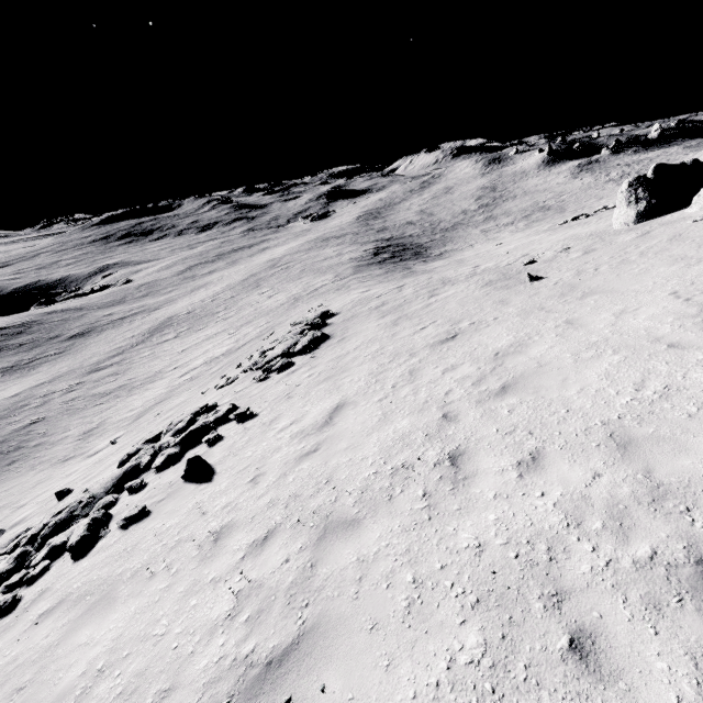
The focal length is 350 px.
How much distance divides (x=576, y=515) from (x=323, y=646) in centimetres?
306

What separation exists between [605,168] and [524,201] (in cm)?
2126

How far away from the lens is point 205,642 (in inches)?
166

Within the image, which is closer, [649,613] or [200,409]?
[649,613]

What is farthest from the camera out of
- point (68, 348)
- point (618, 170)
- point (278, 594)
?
point (618, 170)

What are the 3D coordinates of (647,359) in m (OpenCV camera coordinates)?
(5.25, 0.15, 6.24)

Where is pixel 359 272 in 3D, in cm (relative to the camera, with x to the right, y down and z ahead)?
(83, -794, 3553)

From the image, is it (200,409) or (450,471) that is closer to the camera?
(450,471)

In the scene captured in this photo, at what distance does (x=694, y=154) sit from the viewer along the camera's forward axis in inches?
2254

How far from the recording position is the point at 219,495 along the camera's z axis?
24.4ft

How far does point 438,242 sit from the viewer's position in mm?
52156

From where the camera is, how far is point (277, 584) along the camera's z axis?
4574 mm

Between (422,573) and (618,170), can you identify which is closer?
(422,573)

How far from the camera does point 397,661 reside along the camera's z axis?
321cm

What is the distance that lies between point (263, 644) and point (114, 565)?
4.51 meters

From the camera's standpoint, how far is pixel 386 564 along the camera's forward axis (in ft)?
13.8

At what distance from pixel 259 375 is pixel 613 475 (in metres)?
12.8

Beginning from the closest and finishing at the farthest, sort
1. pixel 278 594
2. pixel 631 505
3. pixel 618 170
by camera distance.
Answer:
pixel 631 505
pixel 278 594
pixel 618 170

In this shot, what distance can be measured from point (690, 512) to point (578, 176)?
90921 mm

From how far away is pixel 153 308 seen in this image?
182ft

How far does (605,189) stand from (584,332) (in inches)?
2615

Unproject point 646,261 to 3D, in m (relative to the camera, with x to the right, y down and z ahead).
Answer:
(9.55, -2.90, 11.38)

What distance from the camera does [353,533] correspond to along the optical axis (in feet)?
15.9
